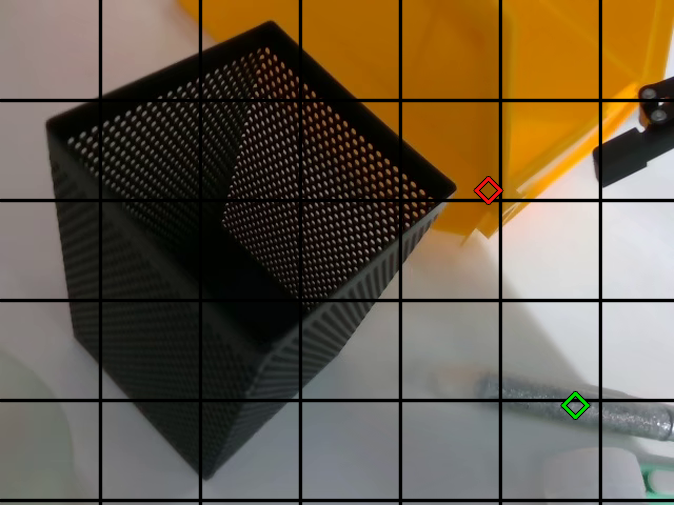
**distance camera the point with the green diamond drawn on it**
25.6 centimeters.

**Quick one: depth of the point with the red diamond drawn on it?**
23.1 centimeters.

